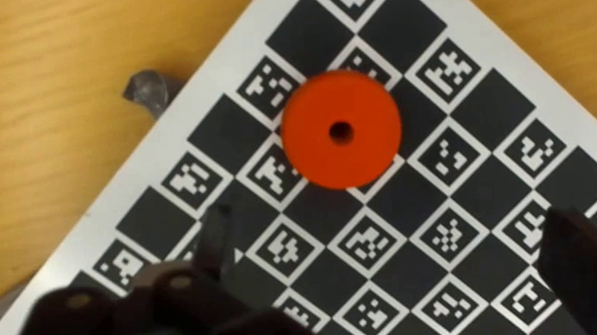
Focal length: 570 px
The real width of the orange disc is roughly 36 mm.
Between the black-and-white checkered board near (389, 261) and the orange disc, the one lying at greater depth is the black-and-white checkered board.
